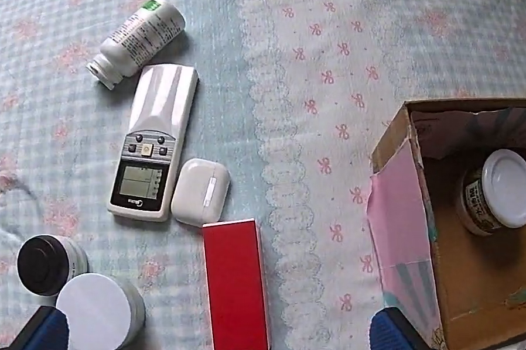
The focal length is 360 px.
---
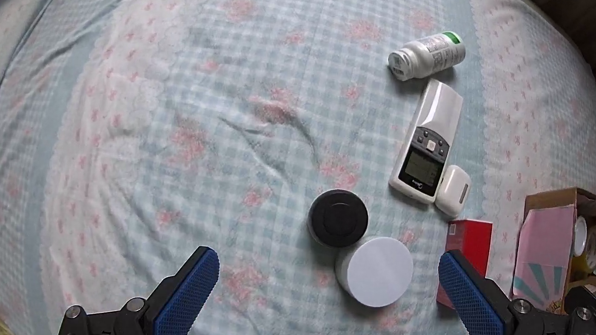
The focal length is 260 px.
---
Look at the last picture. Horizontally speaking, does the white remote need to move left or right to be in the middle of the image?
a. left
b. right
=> a
